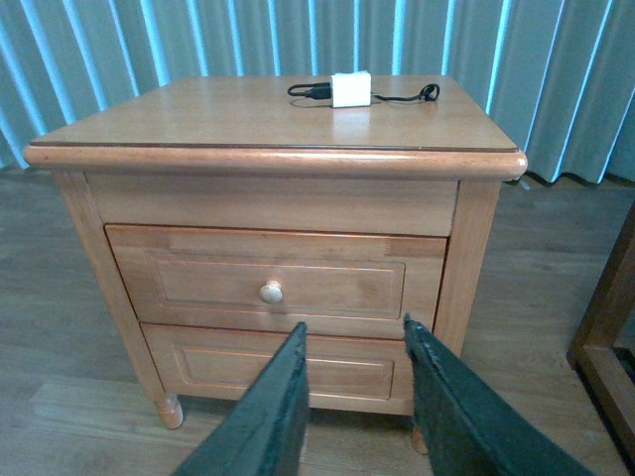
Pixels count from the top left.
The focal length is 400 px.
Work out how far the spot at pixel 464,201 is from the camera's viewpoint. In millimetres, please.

370 mm

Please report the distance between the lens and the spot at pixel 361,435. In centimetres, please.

64.6 cm

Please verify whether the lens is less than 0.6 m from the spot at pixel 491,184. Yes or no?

yes

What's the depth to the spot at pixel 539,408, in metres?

0.681 m

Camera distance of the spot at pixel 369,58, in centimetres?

132.3 cm

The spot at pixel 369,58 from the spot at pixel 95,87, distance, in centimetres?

102.7 cm

